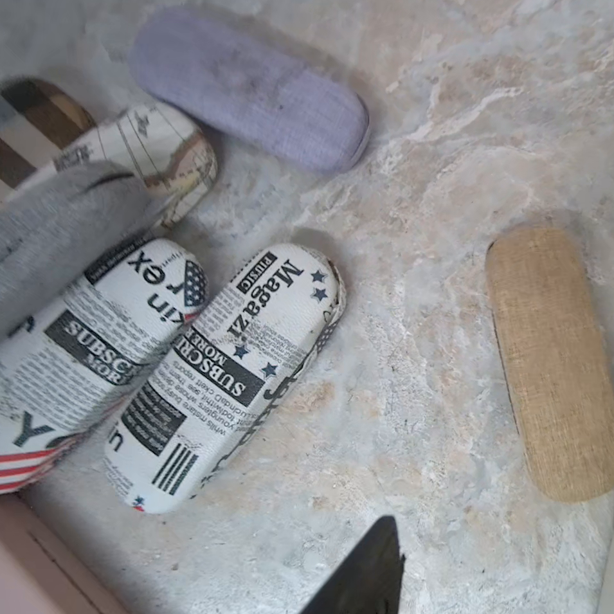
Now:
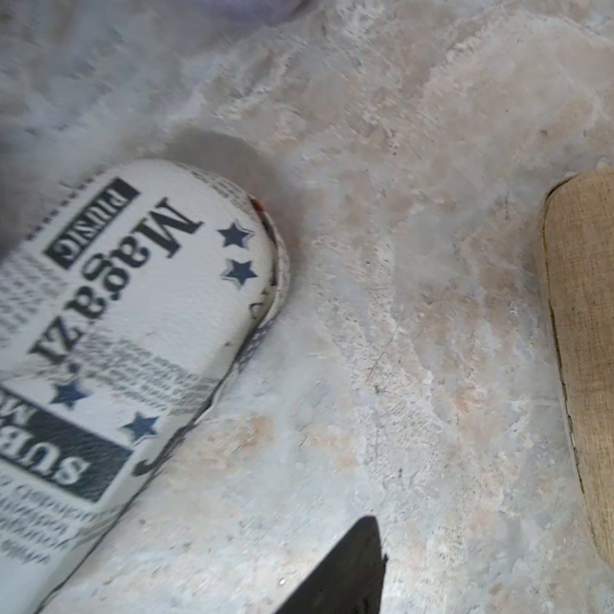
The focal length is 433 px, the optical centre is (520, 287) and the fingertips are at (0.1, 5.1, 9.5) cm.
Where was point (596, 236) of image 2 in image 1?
[512, 266]
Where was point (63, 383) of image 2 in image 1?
[239, 346]
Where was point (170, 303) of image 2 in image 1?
[286, 308]
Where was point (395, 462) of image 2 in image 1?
[403, 415]
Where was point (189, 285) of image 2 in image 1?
[295, 300]
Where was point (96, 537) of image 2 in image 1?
[244, 431]
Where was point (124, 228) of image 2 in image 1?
[269, 274]
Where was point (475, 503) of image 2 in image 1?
[453, 446]
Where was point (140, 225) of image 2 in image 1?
[276, 272]
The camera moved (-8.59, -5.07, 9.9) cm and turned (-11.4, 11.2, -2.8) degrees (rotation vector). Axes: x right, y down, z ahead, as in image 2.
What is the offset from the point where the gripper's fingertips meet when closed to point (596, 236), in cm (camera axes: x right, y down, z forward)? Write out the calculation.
Same point in image 1: (512, 266)
Lens distortion: small
Corrected for the turn = (512, 266) rotated by (11.4, -11.2, 2.8) degrees = (427, 173)
Shift in x = 427 − 596 = -169 px
Pixels from centre = 427 − 520 = -93 px
Depth = (focal length × move right − pixels from centre × move ahead) ÷ shift = (433 × (-8.59) − (-93) × 9.9) ÷ (-169) = (-3719.47 − (-920.7)) ÷ (-169) = -2798.77 ÷ (-169) = 16.6 cm
Right of the camera ≈ 2.9 cm
Down from the camera ≈ -1.8 cm
From the fingertips = (right, down, depth) − fingertips = (2.9, -1.8, 16.6) − (0.1, 5.1, 9.5) = (2.8, -6.9, 7.1) cm
Between the fingers? no
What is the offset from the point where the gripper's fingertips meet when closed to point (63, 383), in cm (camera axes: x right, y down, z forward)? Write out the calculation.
Same point in image 1: (239, 346)
Lens distortion: small
Corrected for the turn = (239, 346) rotated by (11.4, -11.2, 2.8) degrees = (100, 243)
Shift in y = 243 − 383 = -140 px
Pixels from centre = 243 − 287 = -44 px
Depth = (focal length × move down − pixels from centre × move ahead) ÷ shift = (433 × (-5.07) − (-44) × 9.9) ÷ (-140) = (-2195.31 − (-435.6)) ÷ (-140) = -1759.71 ÷ (-140) = 12.6 cm
Right of the camera ≈ -13.3 cm
Down from the camera ≈ 2.6 cm
From the fingertips = (right, down, depth) − fingertips = (-13.3, 2.6, 12.6) − (0.1, 5.1, 9.5) = (-13.4, -2.5, 3.1) cm
Between the fingers? no
